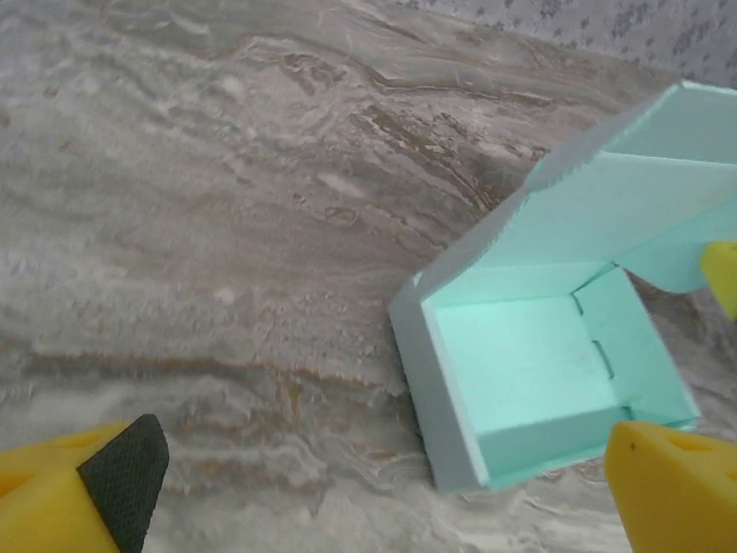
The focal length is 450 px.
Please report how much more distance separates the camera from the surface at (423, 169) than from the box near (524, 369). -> 73 millimeters
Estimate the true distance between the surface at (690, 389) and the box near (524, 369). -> 141 millimeters
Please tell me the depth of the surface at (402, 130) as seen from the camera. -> 360 millimeters
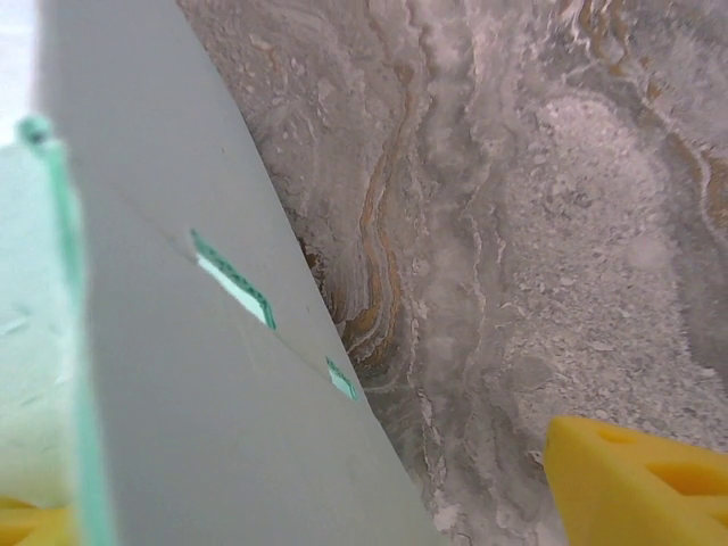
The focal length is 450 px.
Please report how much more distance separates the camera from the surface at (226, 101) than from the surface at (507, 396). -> 37 millimeters
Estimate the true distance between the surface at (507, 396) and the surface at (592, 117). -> 104 millimeters
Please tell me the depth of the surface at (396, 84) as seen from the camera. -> 181 millimeters
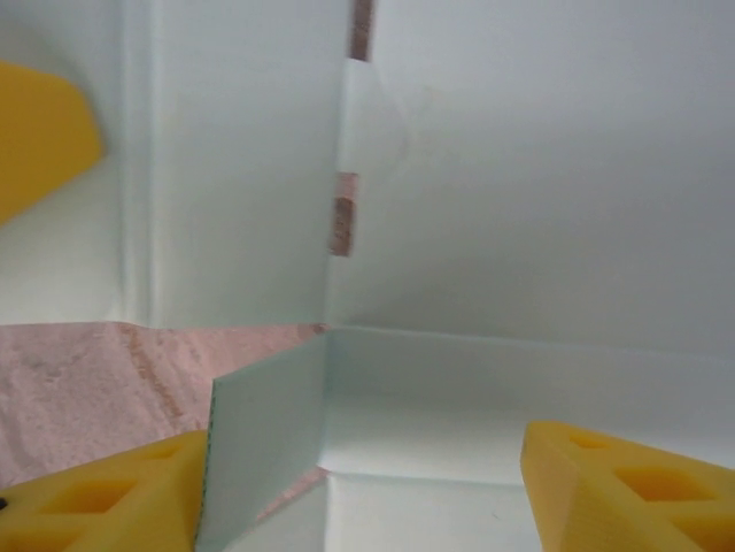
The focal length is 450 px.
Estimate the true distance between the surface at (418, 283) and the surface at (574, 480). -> 82 millimeters
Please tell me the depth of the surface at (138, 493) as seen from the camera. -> 66 millimeters
